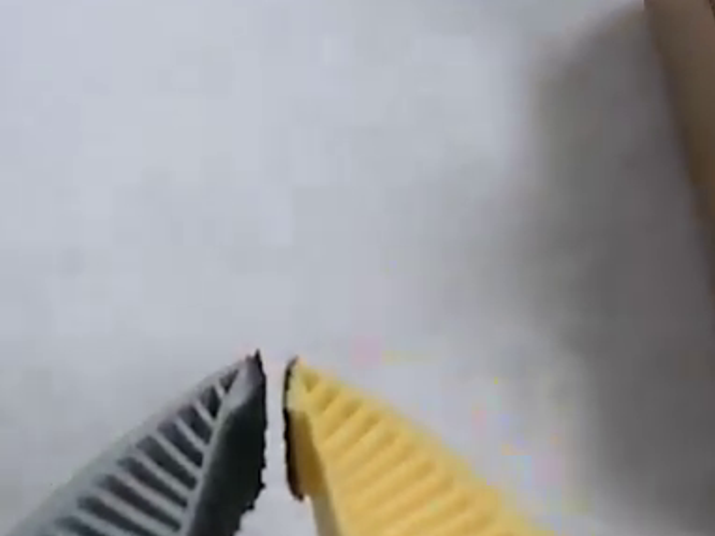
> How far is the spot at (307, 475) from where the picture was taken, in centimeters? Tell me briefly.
In this image, the depth of the spot at (307, 475) is roughly 11.6cm.
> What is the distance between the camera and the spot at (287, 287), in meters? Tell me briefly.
From where the picture was taken, the spot at (287, 287) is about 0.212m away.
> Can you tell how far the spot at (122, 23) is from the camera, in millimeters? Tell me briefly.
The camera sees the spot at (122, 23) at a depth of 271mm.
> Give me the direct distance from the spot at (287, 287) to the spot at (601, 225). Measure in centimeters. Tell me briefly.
Straight-line distance, the spot at (287, 287) to the spot at (601, 225): 7.8cm.
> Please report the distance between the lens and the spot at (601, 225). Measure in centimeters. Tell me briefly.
The spot at (601, 225) lies at roughly 20.7cm from the camera.
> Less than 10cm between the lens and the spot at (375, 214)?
no
